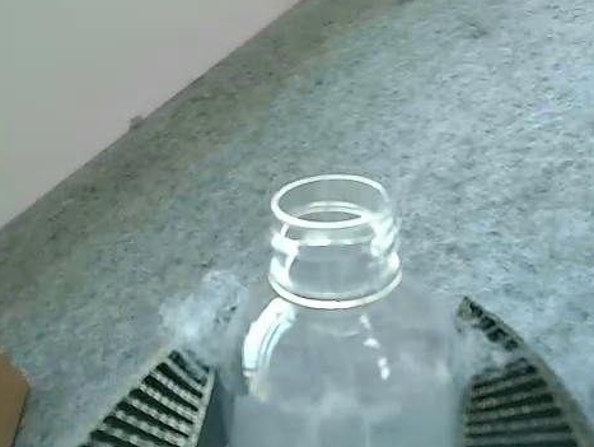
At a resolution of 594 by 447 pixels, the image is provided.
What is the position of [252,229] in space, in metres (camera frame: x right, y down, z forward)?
(-0.026, 0.004, 0.330)

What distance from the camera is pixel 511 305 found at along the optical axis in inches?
9.28

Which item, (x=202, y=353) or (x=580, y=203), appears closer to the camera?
(x=202, y=353)

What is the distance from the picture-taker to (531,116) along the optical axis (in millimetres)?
317

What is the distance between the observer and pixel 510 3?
41.7cm

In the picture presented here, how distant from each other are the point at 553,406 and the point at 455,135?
10.16 inches

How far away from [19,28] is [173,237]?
0.21 m

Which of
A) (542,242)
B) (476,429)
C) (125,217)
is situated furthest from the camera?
(125,217)

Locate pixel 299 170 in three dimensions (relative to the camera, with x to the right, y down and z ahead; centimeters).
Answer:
(0.2, -3.3, 35.8)

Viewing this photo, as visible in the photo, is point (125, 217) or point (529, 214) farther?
point (125, 217)

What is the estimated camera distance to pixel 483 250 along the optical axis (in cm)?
26.1

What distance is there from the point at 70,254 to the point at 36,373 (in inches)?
3.83

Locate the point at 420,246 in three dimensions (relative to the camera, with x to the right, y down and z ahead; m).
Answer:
(0.059, 0.011, 0.276)

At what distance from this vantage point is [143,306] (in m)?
0.32

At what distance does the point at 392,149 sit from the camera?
13.33 inches

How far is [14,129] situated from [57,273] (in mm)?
136

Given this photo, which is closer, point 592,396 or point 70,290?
point 592,396

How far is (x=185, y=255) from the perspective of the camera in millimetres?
335

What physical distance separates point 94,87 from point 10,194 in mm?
108

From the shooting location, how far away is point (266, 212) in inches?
13.32

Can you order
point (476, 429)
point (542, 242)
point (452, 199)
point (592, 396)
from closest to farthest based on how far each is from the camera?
point (476, 429) → point (592, 396) → point (542, 242) → point (452, 199)

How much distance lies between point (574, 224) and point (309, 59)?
10.73 inches

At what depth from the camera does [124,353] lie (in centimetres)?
29.3
